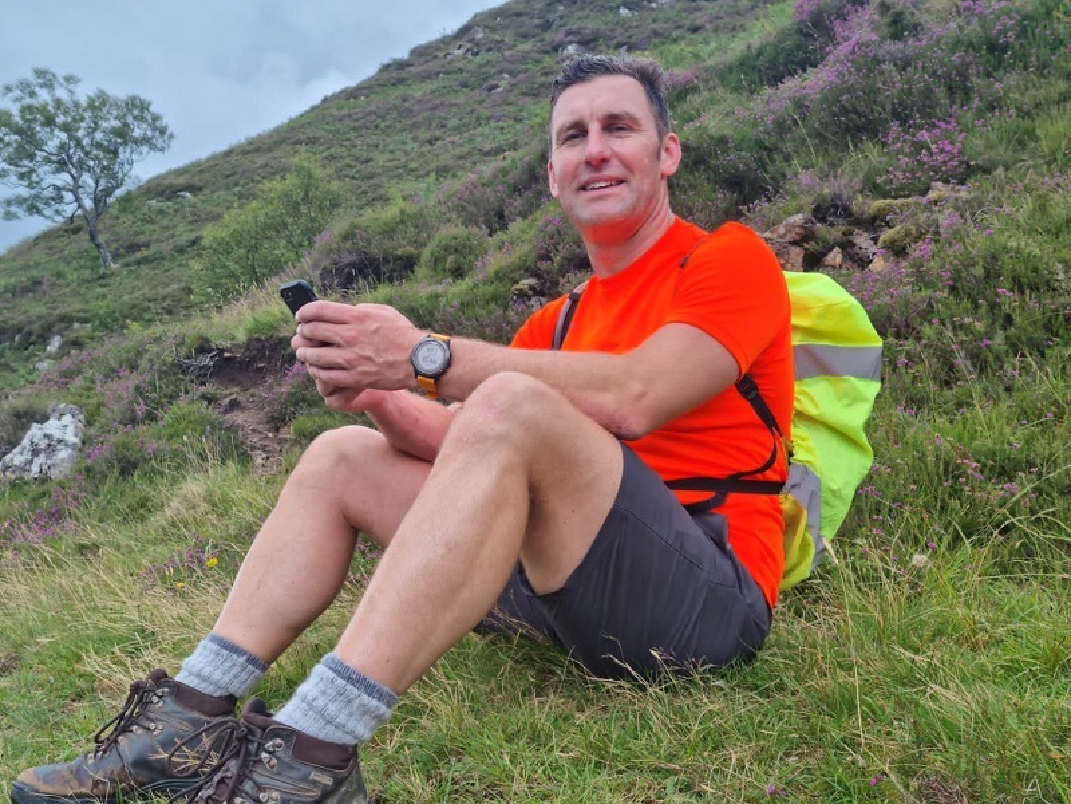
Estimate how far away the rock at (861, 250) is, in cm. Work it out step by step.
Endpoints: (849, 237), (876, 255)
True span: about 21.2 cm
Span in pixels = sqrt((876 - 849)^2 + (255 - 237)^2) = 32 px
Focal length: about 750 px
Distance from the camera = focal length * true span / span in pixels = 750 * 21.2 / 32 = 496.9 cm
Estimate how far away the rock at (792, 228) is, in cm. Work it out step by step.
Endpoints: (768, 237), (816, 223)
True span: about 34.6 cm
Span in pixels = sqrt((816 - 768)^2 + (237 - 223)^2) = 50 px
Distance from the camera = focal length * true span / span in pixels = 750 * 34.6 / 50 = 519.0 cm
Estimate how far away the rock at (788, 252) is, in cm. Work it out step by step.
Endpoints: (766, 240), (805, 253)
True span: about 27.9 cm
Span in pixels = sqrt((805 - 766)^2 + (253 - 240)^2) = 41 px
Distance from the camera = focal length * true span / span in pixels = 750 * 27.9 / 41 = 510.4 cm
